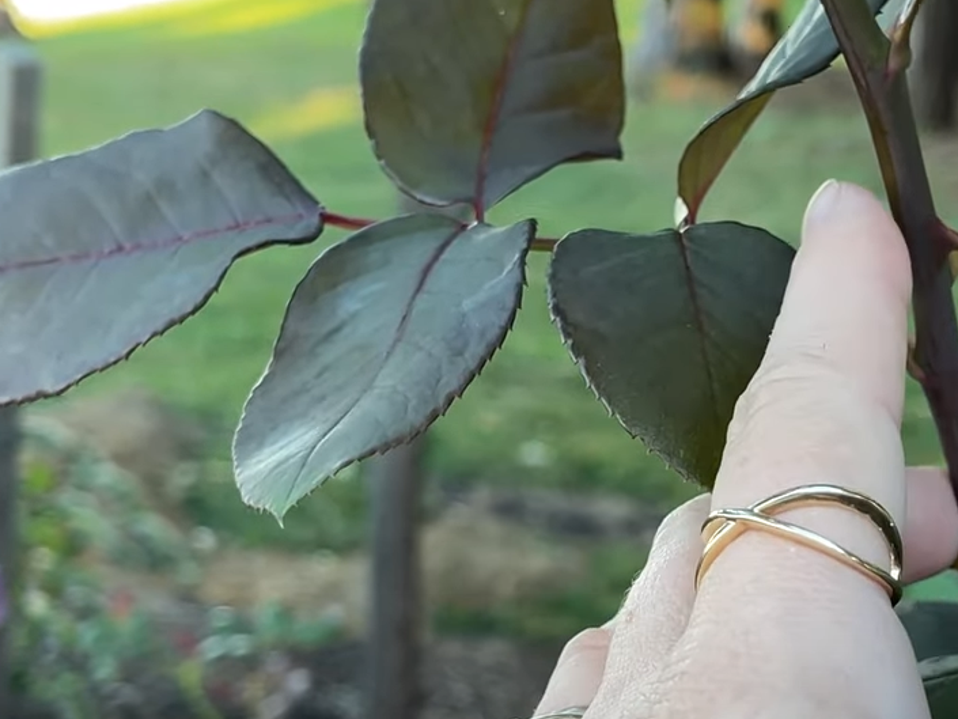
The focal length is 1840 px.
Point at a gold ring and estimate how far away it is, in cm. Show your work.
Position in the image: (809, 537)
Edge pixels: (705, 518), (900, 542)
Apparent size = sqrt((900 - 705)^2 + (542 - 518)^2) = 196 px
Physical size: about 2.2 cm
Depth = focal length * physical size / apparent size = 1840 * 2.2 / 196 = 20.7 cm
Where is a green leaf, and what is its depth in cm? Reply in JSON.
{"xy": [72, 264], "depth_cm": 19.8}
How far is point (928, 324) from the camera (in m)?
0.209
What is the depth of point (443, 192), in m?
0.212
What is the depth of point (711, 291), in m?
0.199
